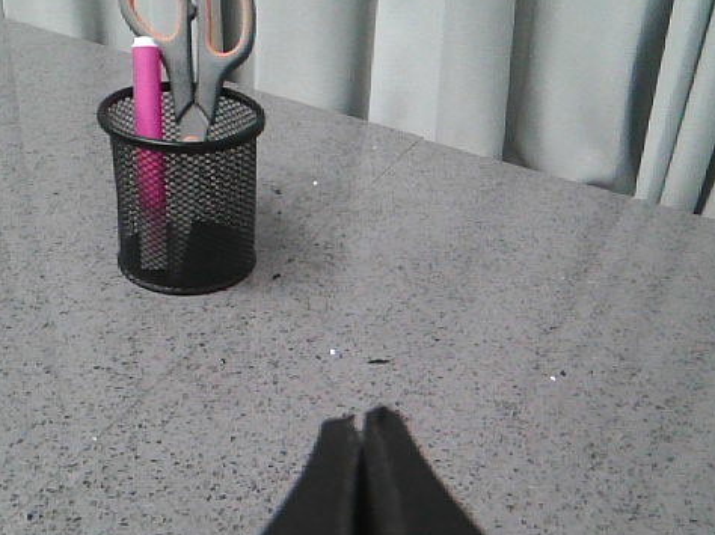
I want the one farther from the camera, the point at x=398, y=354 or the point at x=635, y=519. the point at x=398, y=354
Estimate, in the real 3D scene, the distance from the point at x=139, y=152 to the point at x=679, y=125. 16.8 in
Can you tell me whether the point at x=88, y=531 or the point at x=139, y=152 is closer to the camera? the point at x=88, y=531
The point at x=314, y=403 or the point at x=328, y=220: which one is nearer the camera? the point at x=314, y=403
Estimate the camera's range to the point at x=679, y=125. 23.3 in
